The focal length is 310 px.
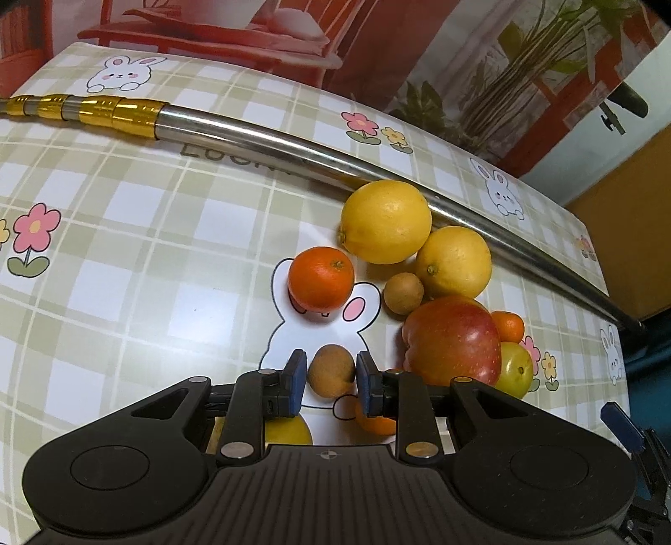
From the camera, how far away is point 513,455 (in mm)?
50

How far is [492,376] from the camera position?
157 millimetres

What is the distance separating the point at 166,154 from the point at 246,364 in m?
0.160

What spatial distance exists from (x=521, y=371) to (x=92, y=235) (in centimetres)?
29.5

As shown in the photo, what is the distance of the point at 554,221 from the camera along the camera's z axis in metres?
0.395

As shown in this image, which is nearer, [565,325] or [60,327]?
[60,327]

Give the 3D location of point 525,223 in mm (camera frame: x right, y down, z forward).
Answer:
(251, -77, 342)

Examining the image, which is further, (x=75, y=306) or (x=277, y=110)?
(x=277, y=110)

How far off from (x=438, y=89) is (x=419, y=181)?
1.048ft

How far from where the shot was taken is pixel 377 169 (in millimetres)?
222

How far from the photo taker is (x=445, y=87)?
45.2 cm

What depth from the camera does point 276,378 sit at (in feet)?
0.376

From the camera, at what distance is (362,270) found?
21.5 cm

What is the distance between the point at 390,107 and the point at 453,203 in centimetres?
36.9

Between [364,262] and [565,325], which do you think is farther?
[565,325]

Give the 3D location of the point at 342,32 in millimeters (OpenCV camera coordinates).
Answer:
(20, -388, 371)

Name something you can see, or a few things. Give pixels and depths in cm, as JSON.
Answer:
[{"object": "checked tabletop", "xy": [125, 251], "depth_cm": 15.8}, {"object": "bright orange mandarin", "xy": [321, 278], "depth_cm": 16.8}, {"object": "small brown round fruit", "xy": [331, 370], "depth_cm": 15.6}, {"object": "green-yellow plum", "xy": [518, 369], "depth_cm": 18.2}, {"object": "big red apple", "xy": [453, 340], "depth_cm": 15.9}]

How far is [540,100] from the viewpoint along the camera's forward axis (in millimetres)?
427
